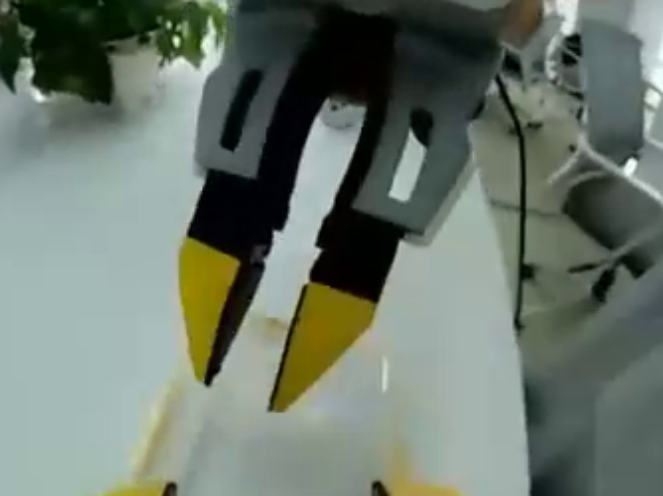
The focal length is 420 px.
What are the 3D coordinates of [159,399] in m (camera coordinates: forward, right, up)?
(0.245, -0.111, -0.098)

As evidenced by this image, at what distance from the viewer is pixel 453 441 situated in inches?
9.75

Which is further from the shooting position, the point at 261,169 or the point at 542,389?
the point at 542,389

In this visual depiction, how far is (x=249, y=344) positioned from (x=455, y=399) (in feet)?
0.501

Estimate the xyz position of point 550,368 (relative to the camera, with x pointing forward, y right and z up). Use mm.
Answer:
(284, 172, -87)

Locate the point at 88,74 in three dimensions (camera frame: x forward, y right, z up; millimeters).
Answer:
(516, -350, 271)

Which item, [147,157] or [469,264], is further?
[147,157]

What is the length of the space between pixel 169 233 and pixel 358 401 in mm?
236

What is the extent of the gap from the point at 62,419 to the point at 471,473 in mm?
272

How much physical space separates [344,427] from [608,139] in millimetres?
1179

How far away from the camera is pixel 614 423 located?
215mm

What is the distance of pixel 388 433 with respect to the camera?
0.249 metres

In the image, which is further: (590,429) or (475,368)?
(475,368)

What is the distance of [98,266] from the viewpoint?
33.6cm

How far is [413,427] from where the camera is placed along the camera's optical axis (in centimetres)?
25.4

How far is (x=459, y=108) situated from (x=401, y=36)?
0.026 meters

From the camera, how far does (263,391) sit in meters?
0.263

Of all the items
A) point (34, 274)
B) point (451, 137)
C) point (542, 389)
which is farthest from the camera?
point (34, 274)

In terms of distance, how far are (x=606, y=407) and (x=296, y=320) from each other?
24.1 cm

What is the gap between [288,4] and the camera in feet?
0.368

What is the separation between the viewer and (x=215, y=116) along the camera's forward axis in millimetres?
123

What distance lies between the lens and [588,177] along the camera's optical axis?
1.098 metres

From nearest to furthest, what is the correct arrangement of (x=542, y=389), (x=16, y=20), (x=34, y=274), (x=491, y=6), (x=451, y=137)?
(x=491, y=6) < (x=451, y=137) < (x=542, y=389) < (x=34, y=274) < (x=16, y=20)
